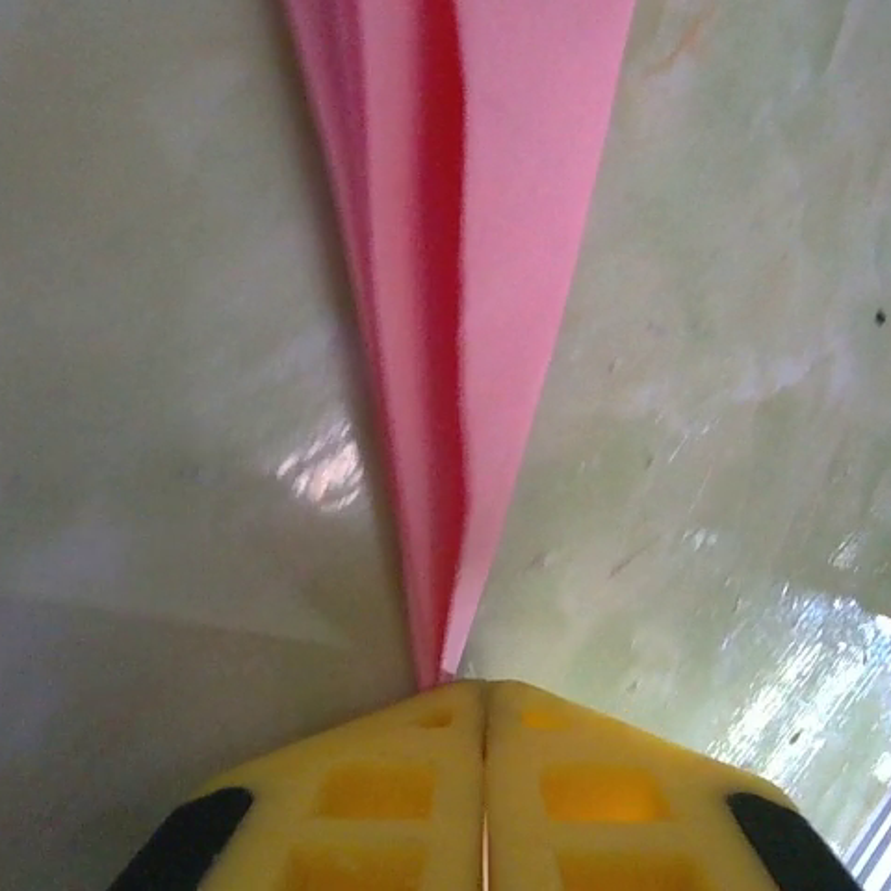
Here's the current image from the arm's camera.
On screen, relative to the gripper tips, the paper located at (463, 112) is higher.
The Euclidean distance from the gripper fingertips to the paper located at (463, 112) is 6.7cm.
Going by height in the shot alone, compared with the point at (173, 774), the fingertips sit higher.
